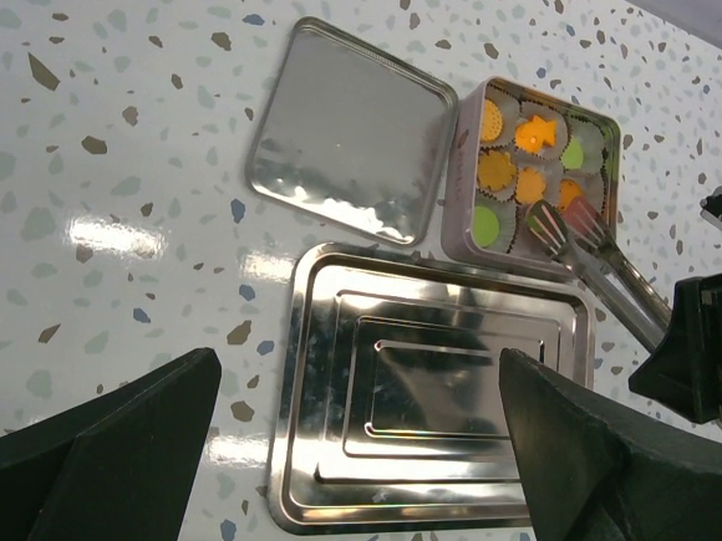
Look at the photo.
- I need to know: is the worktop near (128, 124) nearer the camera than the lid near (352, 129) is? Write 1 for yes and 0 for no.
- 1
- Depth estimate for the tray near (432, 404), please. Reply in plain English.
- From the lens, the tray near (432, 404) is about 47.5 cm away.
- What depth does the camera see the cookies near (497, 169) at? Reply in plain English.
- From where the picture was taken, the cookies near (497, 169) are about 49.7 cm away.
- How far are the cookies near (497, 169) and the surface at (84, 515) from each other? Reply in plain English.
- As the crow flies, the cookies near (497, 169) to the surface at (84, 515) is 47.8 cm.
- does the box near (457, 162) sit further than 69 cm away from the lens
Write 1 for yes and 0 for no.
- 0
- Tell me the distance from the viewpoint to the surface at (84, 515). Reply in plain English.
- The camera's distance to the surface at (84, 515) comes out to 8.2 cm.
